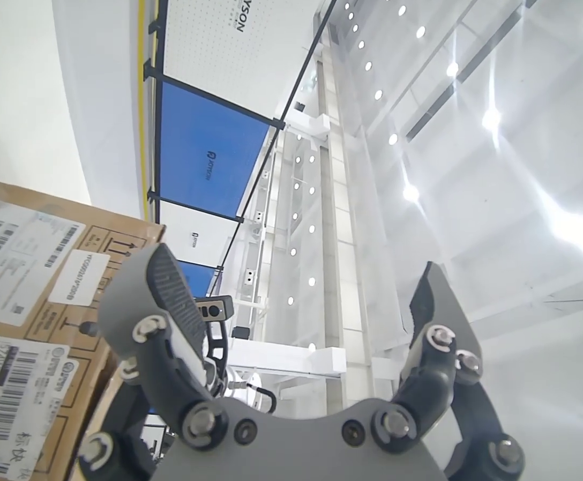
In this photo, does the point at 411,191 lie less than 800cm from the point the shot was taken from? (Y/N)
Y
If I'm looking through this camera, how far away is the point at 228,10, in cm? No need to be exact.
185cm
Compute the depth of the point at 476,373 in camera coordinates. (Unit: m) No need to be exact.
0.07m
